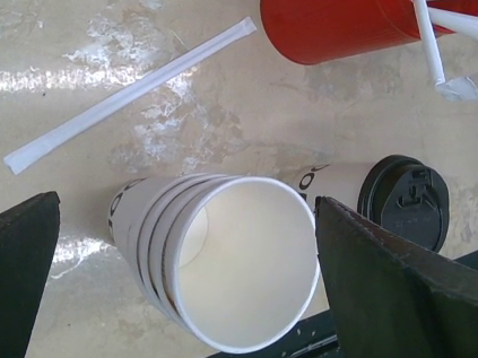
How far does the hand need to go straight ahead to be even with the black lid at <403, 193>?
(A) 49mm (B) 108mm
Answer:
B
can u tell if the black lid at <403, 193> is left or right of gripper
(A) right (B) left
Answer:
A
